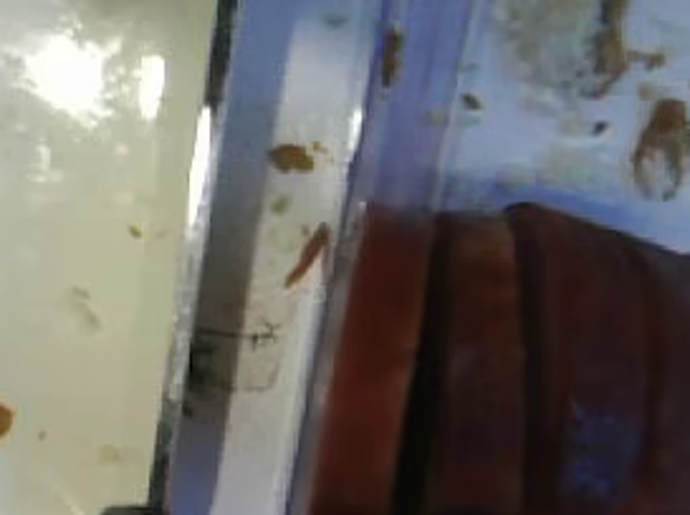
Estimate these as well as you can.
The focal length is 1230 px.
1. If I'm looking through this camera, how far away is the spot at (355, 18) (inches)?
approx. 7.1 inches
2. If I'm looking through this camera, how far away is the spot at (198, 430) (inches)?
approx. 8.2 inches
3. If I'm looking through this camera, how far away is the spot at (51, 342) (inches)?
approx. 7.8 inches
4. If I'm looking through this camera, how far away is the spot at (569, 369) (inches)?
approx. 5.6 inches
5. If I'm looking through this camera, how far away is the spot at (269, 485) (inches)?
approx. 8.4 inches
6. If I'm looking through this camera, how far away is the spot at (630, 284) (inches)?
approx. 5.9 inches
